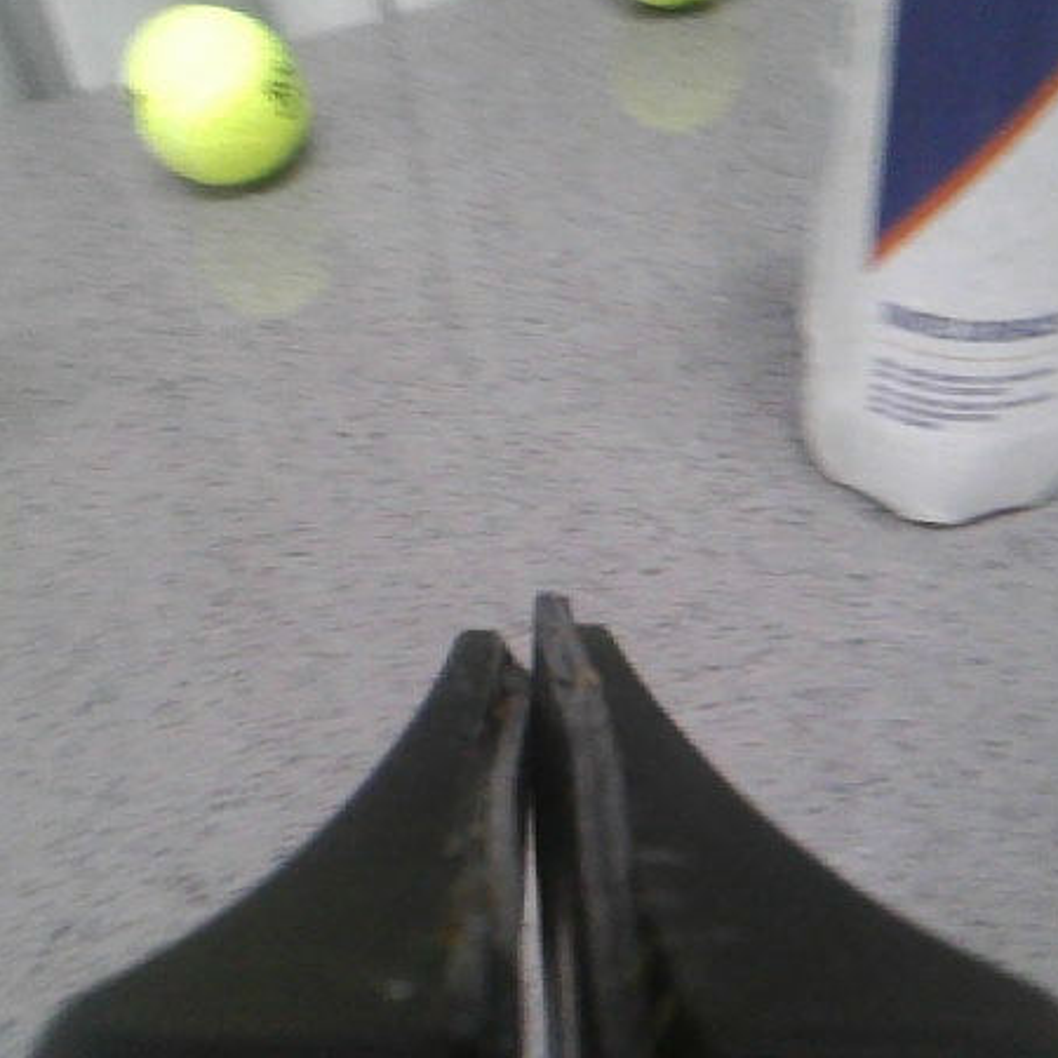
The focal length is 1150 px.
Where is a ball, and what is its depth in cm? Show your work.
Location: (212, 83)
Opposite edges: (134, 120), (297, 66)
Apparent size = √((297 − 134)² + (120 − 66)²) = 172 px
True size ≈ 6.9 cm
Depth = focal length × true size / apparent size = 1150 × 6.9 / 172 = 46.1 cm
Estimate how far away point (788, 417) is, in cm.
34.7
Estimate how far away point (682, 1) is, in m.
0.560
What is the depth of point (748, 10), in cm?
55.4
